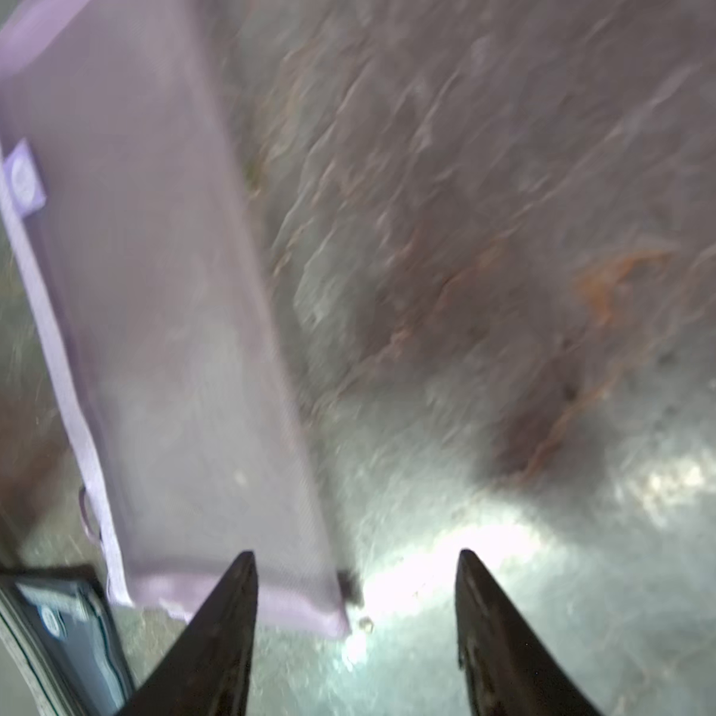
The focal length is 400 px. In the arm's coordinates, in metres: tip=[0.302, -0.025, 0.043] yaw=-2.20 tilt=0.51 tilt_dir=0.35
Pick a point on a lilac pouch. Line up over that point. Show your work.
Lilac pouch: pixel (115, 177)
Spot straight below the gripper: (396, 505)
Offset right in the image ≈ -0.108 m
Offset up in the image ≈ 0.097 m
Image right, in the arm's axes = (cos(yaw), sin(yaw)) = (cos(-2.20), sin(-2.20)) = (-0.589, -0.808)
Image up, in the arm's axes = (-sin(yaw), cos(yaw)) = (0.808, -0.589)
Move = offset right · image right + offset up · image up = -0.108 · (-0.589, -0.808) + 0.097 · (0.808, -0.589) = (0.142, 0.030) m
New position = tip + move = (0.302, -0.025) + (0.142, 0.030) = (0.444, 0.005) m
Distance to move = √(0.142² + 0.030²) = 0.145 m
Lined up before moving (within 0.02 m)? 0.145 ≥ 0.02, so no
